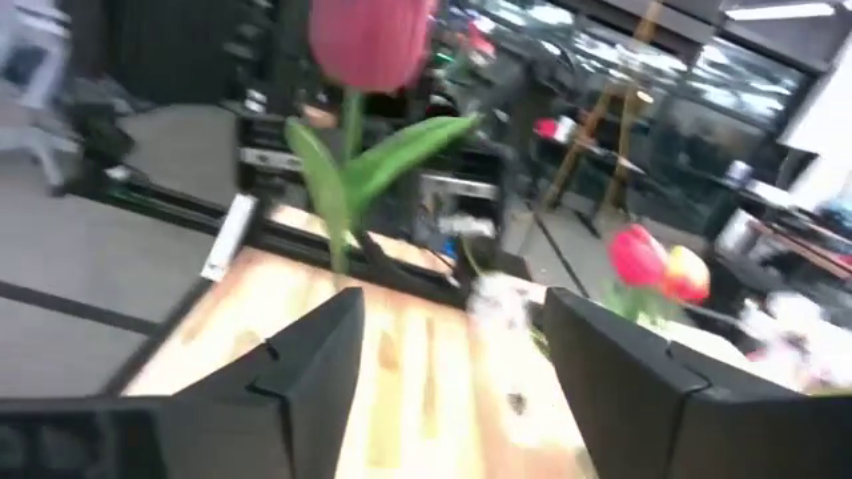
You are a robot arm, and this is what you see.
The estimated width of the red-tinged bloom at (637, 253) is 4.8 centimeters.
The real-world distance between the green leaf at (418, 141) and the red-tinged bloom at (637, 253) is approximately 21.3 centimeters.
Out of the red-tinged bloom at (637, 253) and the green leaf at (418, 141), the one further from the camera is the red-tinged bloom.
